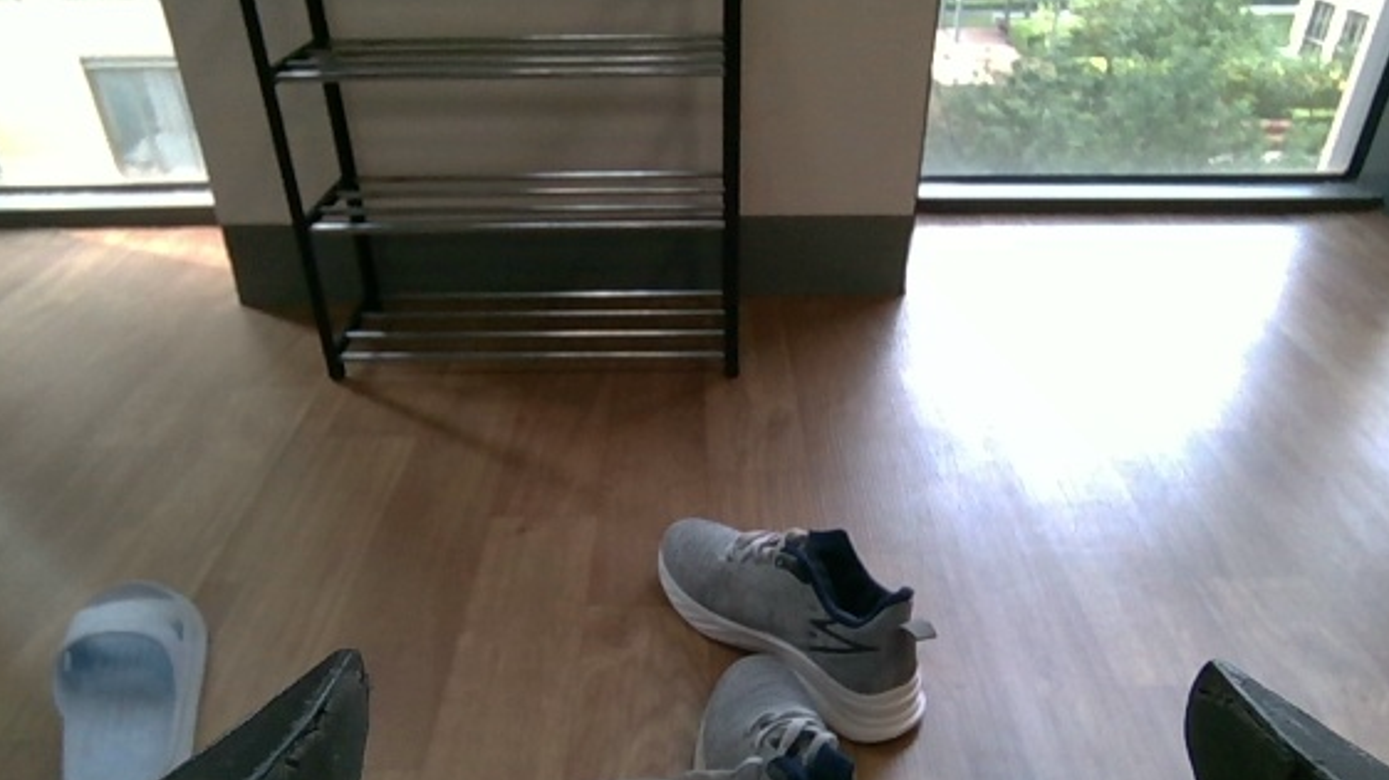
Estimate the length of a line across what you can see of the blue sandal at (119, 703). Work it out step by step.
Actual span ≈ 10.5 cm
Edges: (53, 703), (199, 703)
Span in pixels = 199 - 53 = 146 px
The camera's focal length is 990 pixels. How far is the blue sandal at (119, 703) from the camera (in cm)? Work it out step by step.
Depth = focal length * actual span / span in pixels = 990 * 10.5 / 146 = 71.2 cm
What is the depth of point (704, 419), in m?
1.137
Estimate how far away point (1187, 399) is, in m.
1.167
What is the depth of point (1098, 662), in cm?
80.1
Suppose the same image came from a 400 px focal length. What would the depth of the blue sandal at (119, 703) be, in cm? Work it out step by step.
Depth = focal length * actual span / span in pixels = 400 * 10.5 / 146 = 28.8 cm
